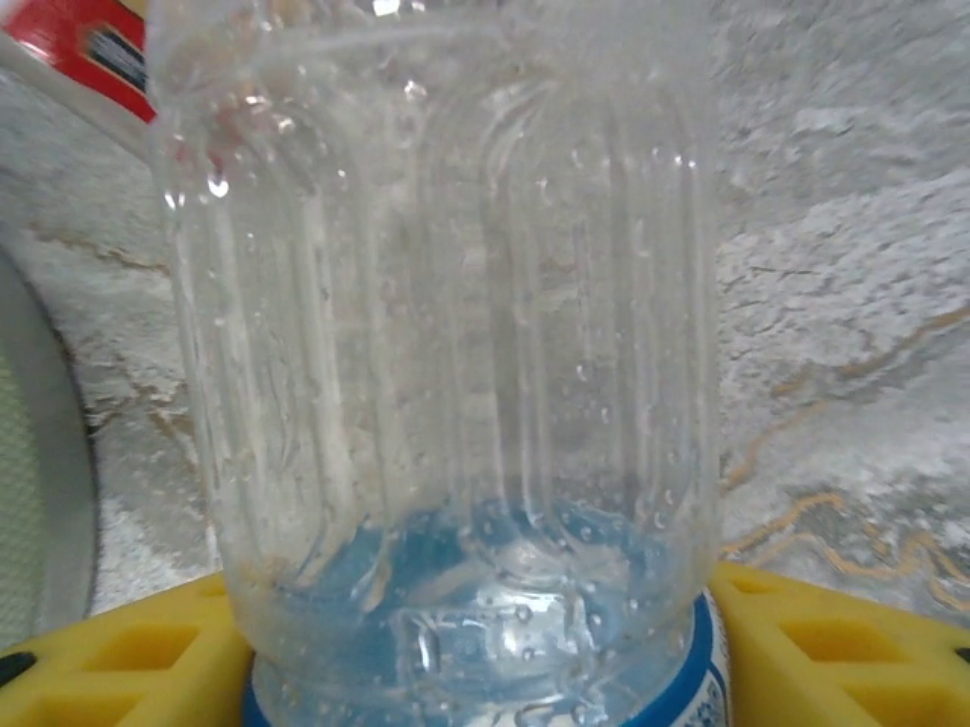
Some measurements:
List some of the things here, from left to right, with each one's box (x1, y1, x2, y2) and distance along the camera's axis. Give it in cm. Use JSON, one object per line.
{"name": "round gray-rimmed object", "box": [0, 253, 97, 648], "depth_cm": 15.1}
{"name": "red and white package", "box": [0, 0, 155, 156], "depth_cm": 9.3}

